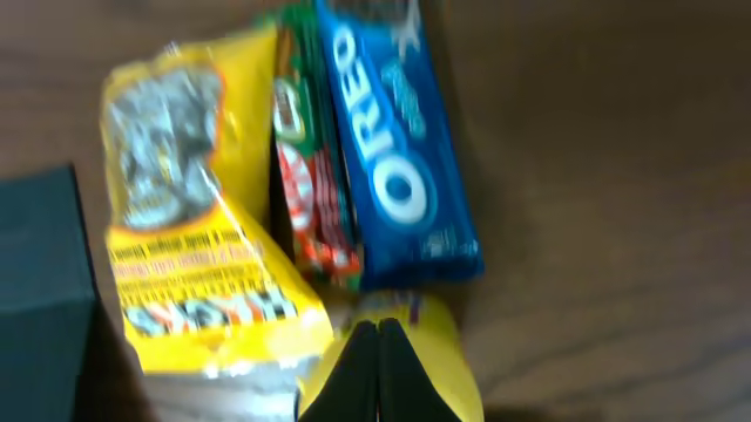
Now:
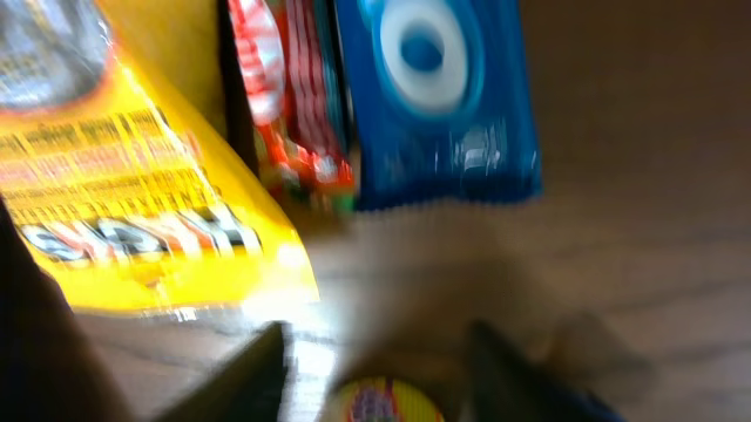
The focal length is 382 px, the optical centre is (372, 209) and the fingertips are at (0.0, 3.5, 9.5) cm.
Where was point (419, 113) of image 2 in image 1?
[399, 223]
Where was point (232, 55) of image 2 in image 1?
[281, 191]
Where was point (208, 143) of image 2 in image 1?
[269, 246]
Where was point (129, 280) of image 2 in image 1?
[197, 345]
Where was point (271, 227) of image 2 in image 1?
[305, 300]
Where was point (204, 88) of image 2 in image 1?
[262, 210]
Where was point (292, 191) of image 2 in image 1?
[318, 275]
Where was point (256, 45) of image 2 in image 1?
[296, 184]
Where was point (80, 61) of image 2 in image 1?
[188, 198]
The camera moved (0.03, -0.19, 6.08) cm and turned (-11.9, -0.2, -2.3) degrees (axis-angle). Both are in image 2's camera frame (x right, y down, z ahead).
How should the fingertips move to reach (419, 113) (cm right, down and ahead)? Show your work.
In image 1: (399, 223)
Lens distortion: small
Without the rotation = (399, 223) rotated by (11.9, 0.2, 2.3) degrees = (402, 144)
Shift in y = 144 - 113 = 31 px
Pixels from centre = 144 - 209 = -65 px
Depth = (focal length * move down - pixels from centre * move ahead) / shift = (382 * (-0.19) - (-65) * 6.08) / 31 = (-72.58 - (-395.2)) / 31 = 322.62 / 31 = 10.4 cm
Right of the camera = (x - centre x) * depth / focal length = (419 - 372) * 10.4 / 382 = 1.3 cm
Down from the camera = (y - centre y) * depth / focal length = (113 - 209) * 10.4 / 382 = -2.6 cm
Offset = (right, down, depth) - fingertips = (1.3, -2.6, 10.4) - (0.0, 3.5, 9.5) = (1.3, -6.1, 0.9) cm
Would closing now pinch that exact spot? no
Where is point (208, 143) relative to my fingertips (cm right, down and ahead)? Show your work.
In image 1: (269, 246)
Lens distortion: small
Without the rotation = (269, 246) rotated by (11.9, 0.2, 2.3) degrees = (270, 162)
Shift in x = 270 - 208 = 62 px
Pixels from centre = 270 - 372 = -102 px
Depth = (focal length * move right - pixels from centre * move ahead) / shift = (382 * 0.03 - (-102) * 6.08) / 62 = (11.46 - (-620.16)) / 62 = 631.62 / 62 = 10.2 cm
Right of the camera = (x - centre x) * depth / focal length = (208 - 372) * 10.2 / 382 = -4.4 cm
Down from the camera = (y - centre y) * depth / focal length = (143 - 209) * 10.2 / 382 = -1.8 cm
Offset = (right, down, depth) - fingertips = (-4.4, -1.8, 10.2) - (0.0, 3.5, 9.5) = (-4.4, -5.3, 0.7) cm
Would closing now pinch that exact spot? no
